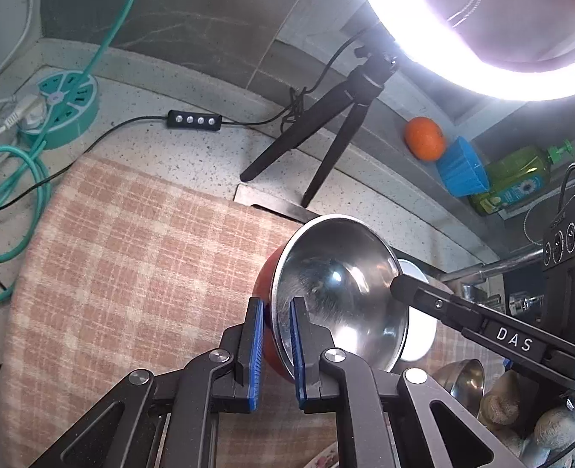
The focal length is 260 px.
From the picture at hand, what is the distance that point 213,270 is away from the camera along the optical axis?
0.725ft

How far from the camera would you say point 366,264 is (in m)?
0.181

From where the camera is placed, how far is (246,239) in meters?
0.248

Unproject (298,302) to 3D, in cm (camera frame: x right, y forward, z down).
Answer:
(0.5, 11.4, 3.0)

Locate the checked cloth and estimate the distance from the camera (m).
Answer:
(132, 260), 0.188 m

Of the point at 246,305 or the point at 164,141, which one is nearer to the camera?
the point at 246,305

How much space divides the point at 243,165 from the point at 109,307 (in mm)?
222

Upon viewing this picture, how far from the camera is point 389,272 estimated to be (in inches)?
6.88

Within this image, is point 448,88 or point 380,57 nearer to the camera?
point 380,57

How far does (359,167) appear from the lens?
1.254ft

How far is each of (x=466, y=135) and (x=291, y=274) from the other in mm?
494

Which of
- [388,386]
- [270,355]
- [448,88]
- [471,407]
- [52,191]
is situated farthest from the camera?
[448,88]

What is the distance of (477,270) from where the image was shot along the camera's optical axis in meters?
0.352

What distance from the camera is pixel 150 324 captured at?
17.9cm

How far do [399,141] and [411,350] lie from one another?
302mm

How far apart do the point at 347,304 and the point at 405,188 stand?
0.304 meters

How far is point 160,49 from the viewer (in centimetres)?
23.7

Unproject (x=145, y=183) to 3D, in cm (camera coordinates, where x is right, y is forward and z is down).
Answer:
(-13.2, 21.7, -4.8)
